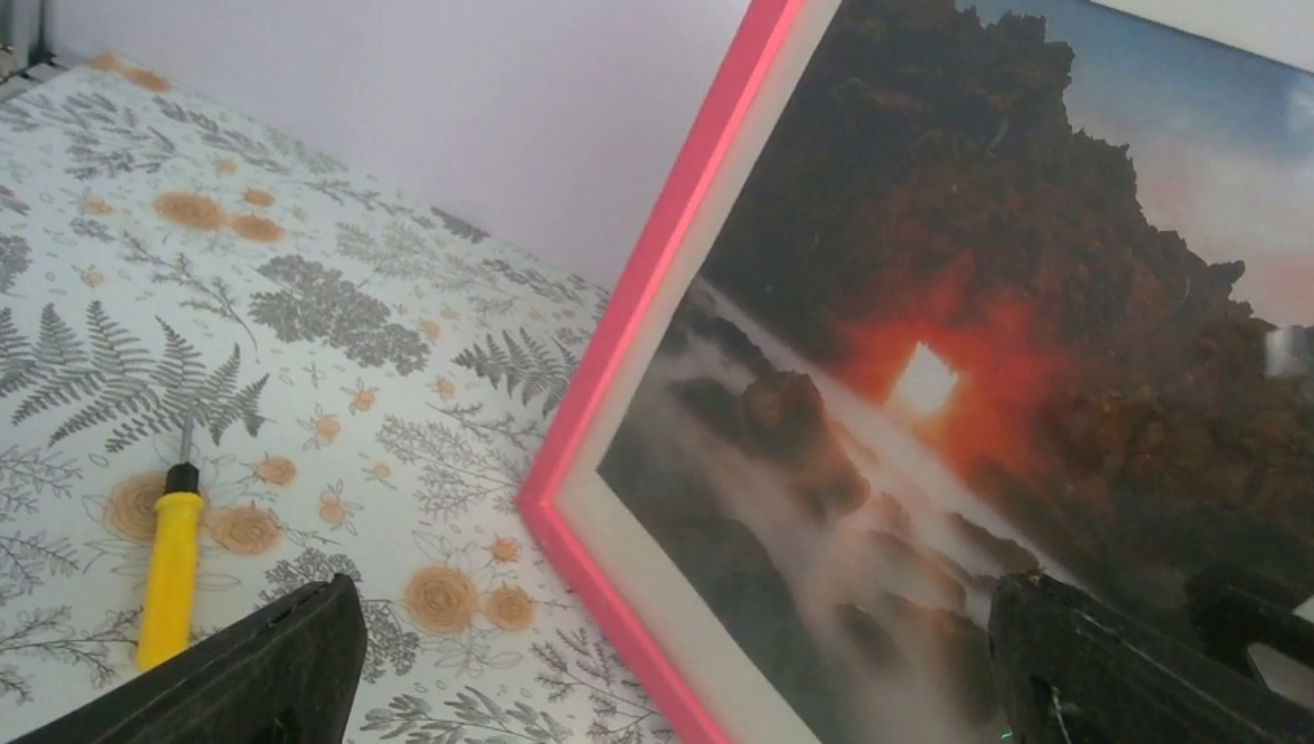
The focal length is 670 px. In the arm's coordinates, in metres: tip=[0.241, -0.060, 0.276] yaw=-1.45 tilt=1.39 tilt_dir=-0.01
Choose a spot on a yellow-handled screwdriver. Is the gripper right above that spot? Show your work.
Yellow-handled screwdriver: pixel (171, 580)
Spot straight below the gripper: below the picture
Offset right in the picture ≈ -0.090 m
Offset up in the picture ≈ 0.118 m
Picture right, in the arm's axes = (cos(yaw), sin(yaw)) = (cos(-1.45), sin(-1.45)) = (0.121, -0.993)
Picture up, in the arm's axes = (-sin(yaw), cos(yaw)) = (0.993, 0.121)
Move = offset right · picture right + offset up · picture up = -0.090 · (0.121, -0.993) + 0.118 · (0.993, 0.121) = (0.106, 0.104) m
Target = tip + move = (0.241, -0.060) + (0.106, 0.104) = (0.347, 0.044) m
Distance to move = √(0.106² + 0.104²) = 0.148 m
Lined up (within 0.02 m)? 0.148 ≥ 0.02, so no
